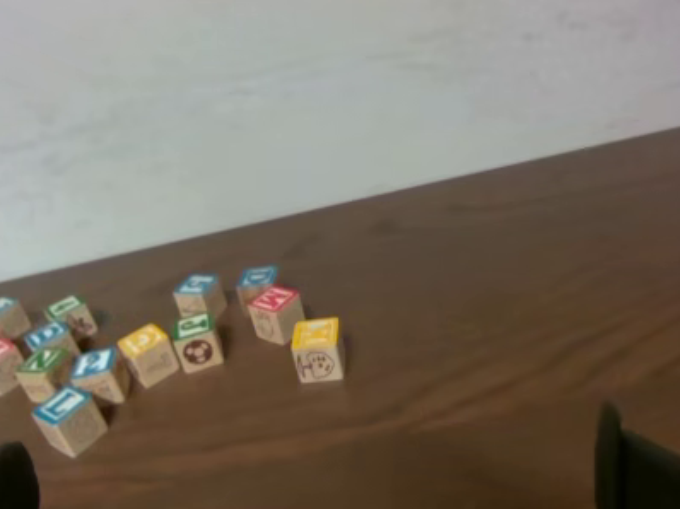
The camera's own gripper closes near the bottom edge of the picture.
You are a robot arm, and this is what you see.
The forward distance from the fingertips along the tool axis to the cube at (146, 347) is 26.9 cm.
Measured from the fingertips, the yellow block at (316, 332) is 27.4 cm away.
In the photo, the cube at (146, 347) is found to the left of the gripper.
